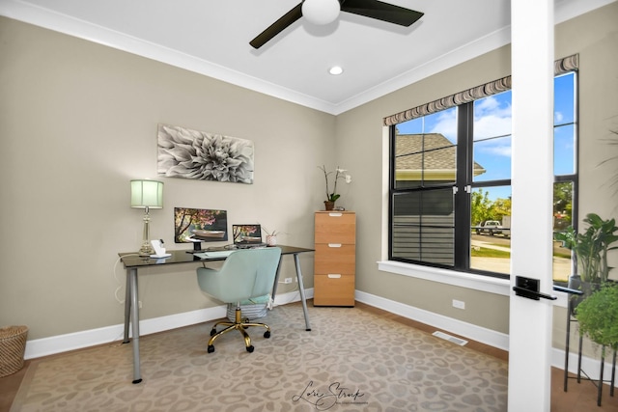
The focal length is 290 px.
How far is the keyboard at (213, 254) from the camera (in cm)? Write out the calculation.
Edges: (194, 254), (233, 252)
Real span ≈ 36.4 cm
Span in pixels = √((233 − 194)² + (254 − 252)²) = 39 px
Distance from the camera = focal length × real span / span in pixels = 290 × 36.4 / 39 = 270.7 cm
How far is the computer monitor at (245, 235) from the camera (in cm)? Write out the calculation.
Edges: (232, 235), (261, 235)
Real span ≈ 34.6 cm
Span in pixels = 261 − 232 = 29 px
Distance from the camera = focal length × real span / span in pixels = 290 × 34.6 / 29 = 346.0 cm
